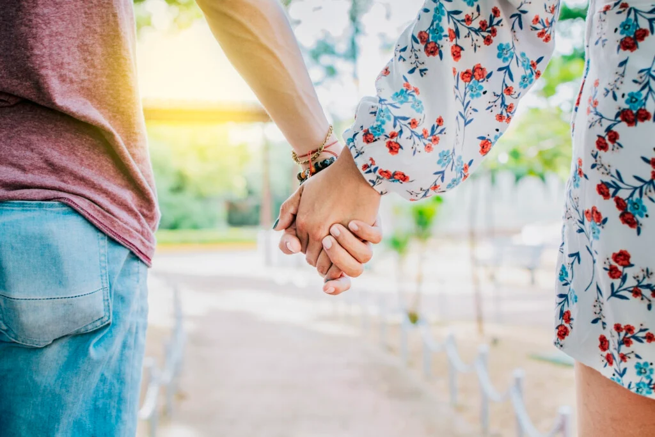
<question>how much farther is the gold chain bracelet @ (311,153) compared to pixel (138,258)
(in cm) Tell me briefly.</question>
<answer>Approximately 19.4 cm.</answer>
<question>Can you estimate how far pixel (2,50) is from the gold chain bracelet @ (311,153)? (in cm) Tell me briefly.</question>
<answer>40.8 cm</answer>
<question>How far is it from pixel (622,238) over to pixel (138,258)? (in cm) Tell me briefly.</question>
<answer>Around 50.0 cm, point to point.</answer>
<question>From this vantage point, how far off is pixel (2,50)? (in cm) Tell me briefly.</question>
<answer>The camera is 76.9 cm from pixel (2,50).</answer>
